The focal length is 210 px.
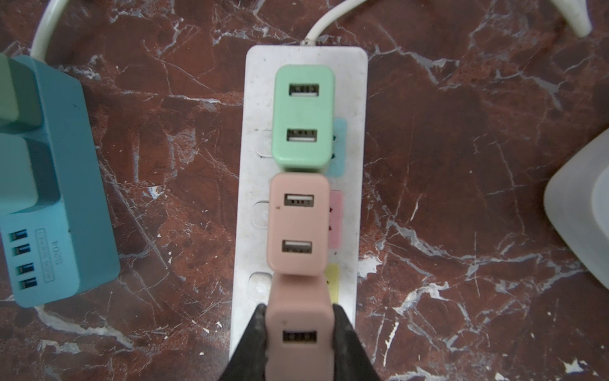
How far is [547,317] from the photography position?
15.3 cm

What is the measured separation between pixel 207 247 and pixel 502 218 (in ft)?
0.72

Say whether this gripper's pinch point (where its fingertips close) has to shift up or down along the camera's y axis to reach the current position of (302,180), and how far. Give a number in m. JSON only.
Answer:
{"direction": "up", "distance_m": 0.055}

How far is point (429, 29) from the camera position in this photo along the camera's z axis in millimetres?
162

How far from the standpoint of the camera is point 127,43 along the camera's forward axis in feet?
0.58

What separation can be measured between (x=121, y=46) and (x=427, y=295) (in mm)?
303

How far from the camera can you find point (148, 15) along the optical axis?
17.6cm

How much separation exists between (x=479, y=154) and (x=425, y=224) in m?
0.06

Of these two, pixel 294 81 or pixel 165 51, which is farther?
pixel 165 51

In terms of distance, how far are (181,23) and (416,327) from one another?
287 mm

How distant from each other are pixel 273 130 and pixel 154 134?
0.444ft

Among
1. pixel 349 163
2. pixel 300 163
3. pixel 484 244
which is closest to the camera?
pixel 300 163

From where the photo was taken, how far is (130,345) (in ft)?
0.56

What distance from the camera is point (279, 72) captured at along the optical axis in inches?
3.56

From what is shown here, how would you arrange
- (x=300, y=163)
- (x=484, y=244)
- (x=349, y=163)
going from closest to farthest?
(x=300, y=163)
(x=349, y=163)
(x=484, y=244)

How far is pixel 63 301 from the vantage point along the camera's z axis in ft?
0.58

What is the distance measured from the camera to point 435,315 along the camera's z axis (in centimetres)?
15.8

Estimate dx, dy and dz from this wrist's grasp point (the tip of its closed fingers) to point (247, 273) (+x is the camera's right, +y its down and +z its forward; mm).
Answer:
(-30, -2, 41)

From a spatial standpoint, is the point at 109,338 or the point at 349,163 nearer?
the point at 349,163

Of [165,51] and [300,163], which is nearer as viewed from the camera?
[300,163]

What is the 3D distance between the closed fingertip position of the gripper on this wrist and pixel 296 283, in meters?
0.01

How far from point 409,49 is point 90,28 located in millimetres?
258

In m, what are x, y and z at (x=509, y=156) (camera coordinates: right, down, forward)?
(0.156, -0.024, 0.157)

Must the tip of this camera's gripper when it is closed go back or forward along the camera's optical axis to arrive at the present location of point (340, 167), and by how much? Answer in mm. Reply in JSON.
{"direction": "forward", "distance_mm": 39}

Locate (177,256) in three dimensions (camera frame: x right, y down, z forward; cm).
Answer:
(-9.4, 4.8, 17.0)

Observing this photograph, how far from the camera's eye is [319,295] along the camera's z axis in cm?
8.4

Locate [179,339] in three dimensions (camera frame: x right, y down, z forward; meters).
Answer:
(-0.092, 0.108, 0.169)
